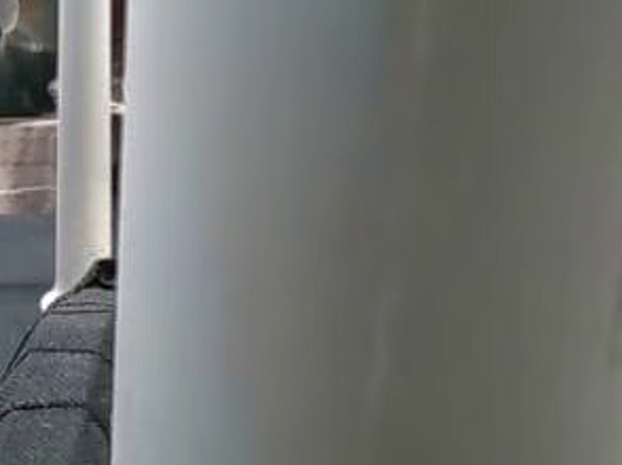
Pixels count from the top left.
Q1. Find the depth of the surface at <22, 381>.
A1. 2.8 inches.

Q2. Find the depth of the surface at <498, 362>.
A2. 2.1 inches.

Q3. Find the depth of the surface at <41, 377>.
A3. 2.8 inches.

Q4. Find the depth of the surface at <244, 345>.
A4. 2.2 inches.

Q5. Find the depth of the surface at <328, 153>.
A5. 1.9 inches.

